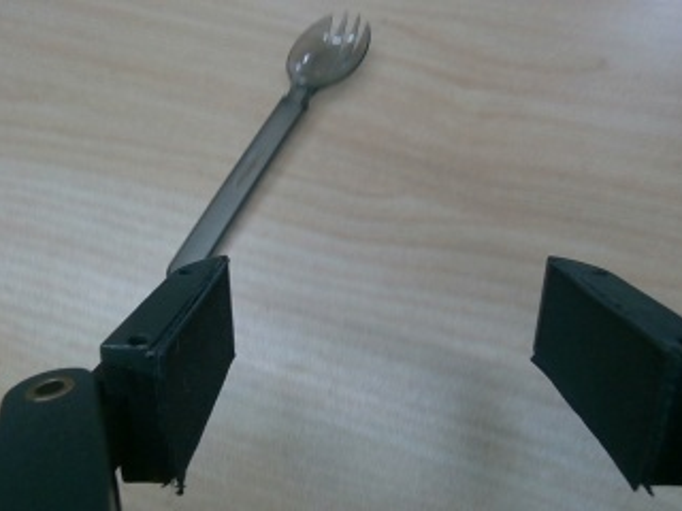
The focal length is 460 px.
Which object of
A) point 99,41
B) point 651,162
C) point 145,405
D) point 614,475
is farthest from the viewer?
point 99,41

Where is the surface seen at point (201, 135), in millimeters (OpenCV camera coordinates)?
(-55, -47, 182)

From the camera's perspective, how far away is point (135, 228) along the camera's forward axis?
0.530ft

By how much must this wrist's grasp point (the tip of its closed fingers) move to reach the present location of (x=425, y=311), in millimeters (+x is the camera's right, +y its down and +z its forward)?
(16, 11, 30)

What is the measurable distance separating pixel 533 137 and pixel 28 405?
17.3 centimetres

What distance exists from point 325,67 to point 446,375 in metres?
0.130

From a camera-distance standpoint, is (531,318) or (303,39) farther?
(303,39)

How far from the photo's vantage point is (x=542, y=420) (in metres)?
0.125

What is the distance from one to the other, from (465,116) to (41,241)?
162mm

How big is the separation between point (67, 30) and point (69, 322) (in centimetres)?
15.4

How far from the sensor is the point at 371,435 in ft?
0.412

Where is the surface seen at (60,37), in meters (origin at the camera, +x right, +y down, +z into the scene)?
(-0.132, -0.103, 0.217)

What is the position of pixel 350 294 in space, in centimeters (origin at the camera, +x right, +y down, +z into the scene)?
(0.3, 1.2, 14.6)

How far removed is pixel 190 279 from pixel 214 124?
11.4cm

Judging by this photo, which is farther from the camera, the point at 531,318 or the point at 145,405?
the point at 531,318

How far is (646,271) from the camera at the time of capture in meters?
0.145

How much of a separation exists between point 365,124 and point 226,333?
11.3 centimetres

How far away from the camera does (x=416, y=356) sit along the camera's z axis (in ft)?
0.444

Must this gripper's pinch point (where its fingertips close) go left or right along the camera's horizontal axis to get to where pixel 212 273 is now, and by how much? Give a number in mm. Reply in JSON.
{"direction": "left", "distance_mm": 35}

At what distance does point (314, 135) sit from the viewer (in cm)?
17.9

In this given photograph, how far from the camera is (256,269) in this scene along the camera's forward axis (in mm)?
152

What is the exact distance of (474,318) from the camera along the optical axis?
5.52 inches

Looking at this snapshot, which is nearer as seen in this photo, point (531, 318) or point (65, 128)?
point (531, 318)

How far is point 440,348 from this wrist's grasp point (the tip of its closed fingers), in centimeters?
3.7

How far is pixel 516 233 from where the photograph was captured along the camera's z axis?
154 mm

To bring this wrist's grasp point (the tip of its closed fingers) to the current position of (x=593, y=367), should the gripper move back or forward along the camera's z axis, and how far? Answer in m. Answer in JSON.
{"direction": "back", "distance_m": 0.032}

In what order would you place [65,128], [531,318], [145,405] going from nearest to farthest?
[145,405], [531,318], [65,128]
